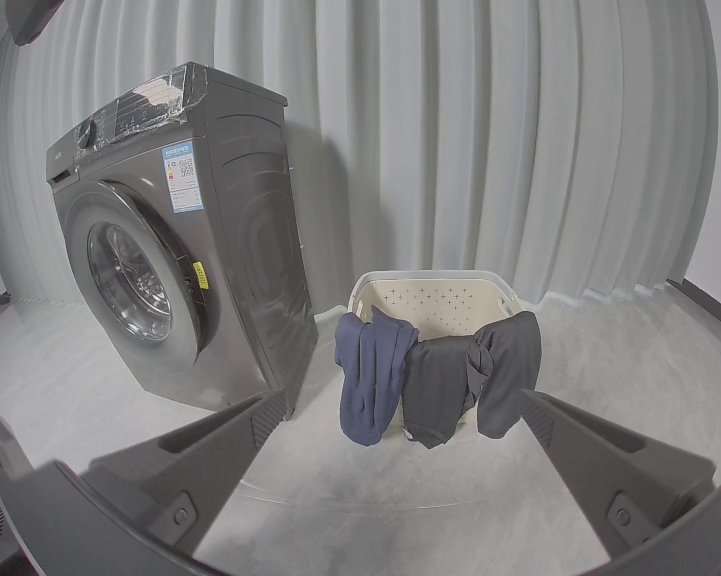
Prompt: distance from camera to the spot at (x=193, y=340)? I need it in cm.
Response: The distance between the camera and the spot at (x=193, y=340) comes out to 45.9 centimeters.

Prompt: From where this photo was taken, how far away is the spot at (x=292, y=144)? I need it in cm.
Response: The estimated depth of the spot at (x=292, y=144) from the camera is 76.0 centimeters.

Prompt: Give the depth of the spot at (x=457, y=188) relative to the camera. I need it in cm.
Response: The spot at (x=457, y=188) sits 80.9 centimeters from the camera.

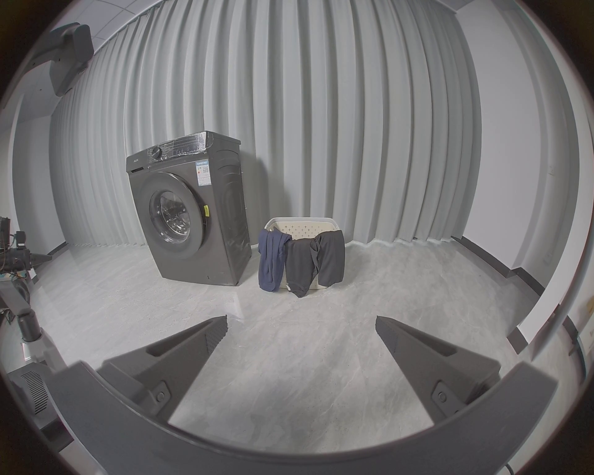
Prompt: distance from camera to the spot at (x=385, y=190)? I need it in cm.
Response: The distance between the camera and the spot at (x=385, y=190) comes out to 122.4 centimeters.

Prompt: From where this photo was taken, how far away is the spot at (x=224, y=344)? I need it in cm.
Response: The estimated depth of the spot at (x=224, y=344) from the camera is 58.1 centimeters.

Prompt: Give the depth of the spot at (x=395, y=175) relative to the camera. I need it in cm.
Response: The spot at (x=395, y=175) sits 113.4 centimeters from the camera.

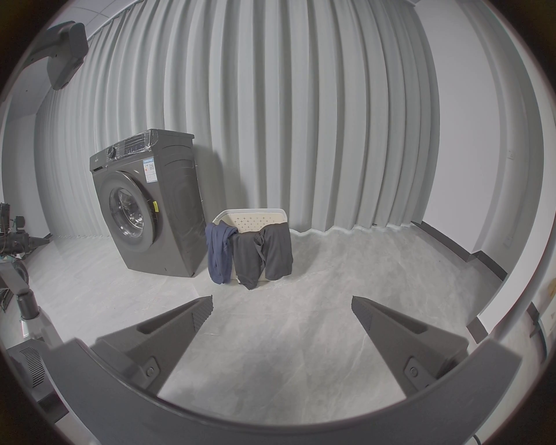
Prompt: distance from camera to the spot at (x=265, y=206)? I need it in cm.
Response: The distance between the camera and the spot at (x=265, y=206) comes out to 124.7 centimeters.

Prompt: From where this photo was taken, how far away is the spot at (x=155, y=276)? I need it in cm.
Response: The estimated depth of the spot at (x=155, y=276) from the camera is 81.7 centimeters.

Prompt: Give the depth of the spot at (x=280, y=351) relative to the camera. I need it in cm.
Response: The spot at (x=280, y=351) sits 48.2 centimeters from the camera.

